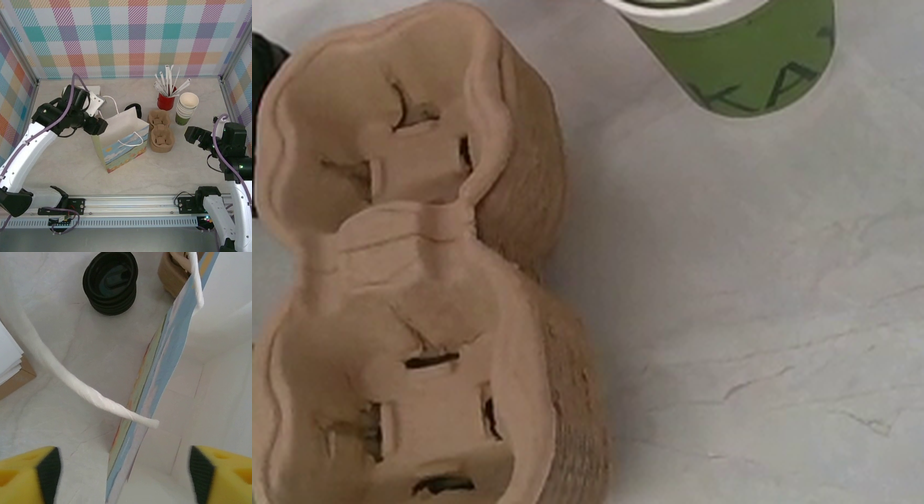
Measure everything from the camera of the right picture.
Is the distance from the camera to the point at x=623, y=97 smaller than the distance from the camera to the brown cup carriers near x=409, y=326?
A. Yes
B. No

B

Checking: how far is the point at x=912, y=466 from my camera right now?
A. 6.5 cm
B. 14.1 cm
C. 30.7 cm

C

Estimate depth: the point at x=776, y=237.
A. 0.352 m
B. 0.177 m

A

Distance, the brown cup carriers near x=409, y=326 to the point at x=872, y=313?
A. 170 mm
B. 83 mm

A

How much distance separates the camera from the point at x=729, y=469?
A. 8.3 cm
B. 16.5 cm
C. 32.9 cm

C

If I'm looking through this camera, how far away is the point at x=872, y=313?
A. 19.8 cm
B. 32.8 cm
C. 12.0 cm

B

